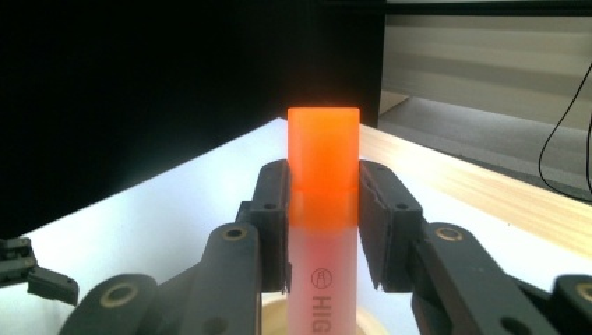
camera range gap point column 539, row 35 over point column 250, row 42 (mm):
276
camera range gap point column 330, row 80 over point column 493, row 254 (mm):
801
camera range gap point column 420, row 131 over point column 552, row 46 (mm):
563
